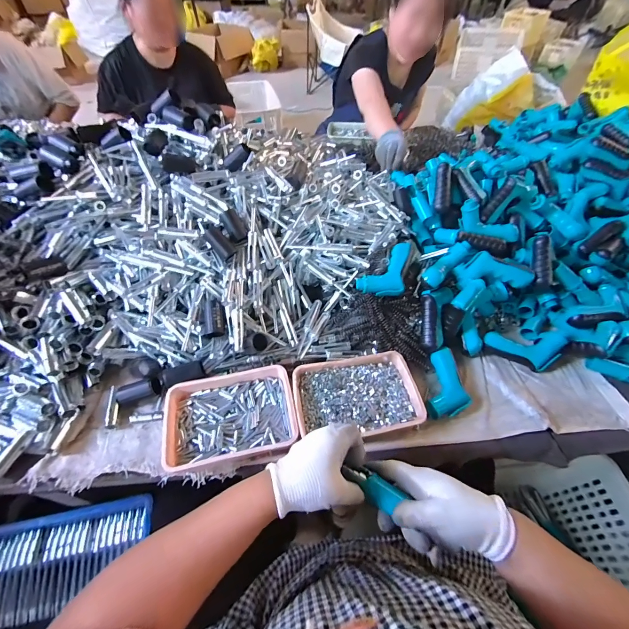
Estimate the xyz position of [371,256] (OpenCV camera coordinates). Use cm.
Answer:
(11.6, -11.7, 64.3)

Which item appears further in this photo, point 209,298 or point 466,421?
point 209,298

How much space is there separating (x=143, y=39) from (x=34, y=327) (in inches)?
51.39

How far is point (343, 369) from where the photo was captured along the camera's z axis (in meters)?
0.568

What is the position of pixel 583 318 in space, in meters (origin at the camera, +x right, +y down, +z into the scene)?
(0.516, 0.009, 0.608)

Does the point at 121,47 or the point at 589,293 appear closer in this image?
the point at 589,293

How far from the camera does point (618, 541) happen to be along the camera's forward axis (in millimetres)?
738

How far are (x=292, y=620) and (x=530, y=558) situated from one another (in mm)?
255

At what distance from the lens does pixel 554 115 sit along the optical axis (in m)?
1.030

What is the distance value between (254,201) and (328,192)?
169 millimetres

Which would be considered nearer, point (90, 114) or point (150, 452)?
point (150, 452)

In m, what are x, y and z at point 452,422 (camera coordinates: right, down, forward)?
(0.233, 0.183, 0.537)

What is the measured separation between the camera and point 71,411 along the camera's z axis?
50.8cm

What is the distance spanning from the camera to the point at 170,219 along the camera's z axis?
64.5cm

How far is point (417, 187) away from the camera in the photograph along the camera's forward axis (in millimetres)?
735

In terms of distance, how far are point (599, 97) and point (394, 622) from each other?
1.453 m

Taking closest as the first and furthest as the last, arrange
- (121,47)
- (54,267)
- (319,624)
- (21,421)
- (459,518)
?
(319,624) → (459,518) → (21,421) → (54,267) → (121,47)

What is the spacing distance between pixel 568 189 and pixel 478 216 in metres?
0.306

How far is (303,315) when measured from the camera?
25.33 inches

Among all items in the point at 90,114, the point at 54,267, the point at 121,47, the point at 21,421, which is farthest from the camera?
the point at 90,114

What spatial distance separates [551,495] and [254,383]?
968mm

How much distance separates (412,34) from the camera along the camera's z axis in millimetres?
1091

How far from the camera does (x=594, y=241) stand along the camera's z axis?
0.696 metres
